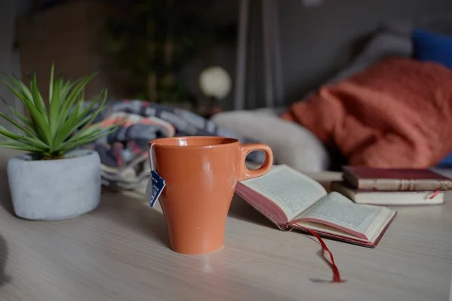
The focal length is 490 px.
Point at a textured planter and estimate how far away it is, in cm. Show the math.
Pixel: (55, 185)
Opposite edges: (10, 190), (100, 180)
Apparent size = √((100 − 10)² + (190 − 180)²) = 91 px
Actual size ≈ 9.8 cm
Depth = focal length × actual size / apparent size = 490 × 9.8 / 91 = 52.8 cm
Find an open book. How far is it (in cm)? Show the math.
Pixel: (314, 207)
Opposite edges: (237, 183), (385, 229)
Apparent size = √((385 − 237)² + (229 − 183)²) = 155 px
Actual size ≈ 16.9 cm
Depth = focal length × actual size / apparent size = 490 × 16.9 / 155 = 53.4 cm
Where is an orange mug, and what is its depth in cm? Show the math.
Pixel: (201, 187)
Opposite edges: (181, 252), (216, 138)
Apparent size = √((216 − 181)² + (252 − 138)²) = 119 px
Actual size ≈ 10.7 cm
Depth = focal length × actual size / apparent size = 490 × 10.7 / 119 = 44.1 cm
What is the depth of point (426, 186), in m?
0.591
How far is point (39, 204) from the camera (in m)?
0.525
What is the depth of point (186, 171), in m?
0.431
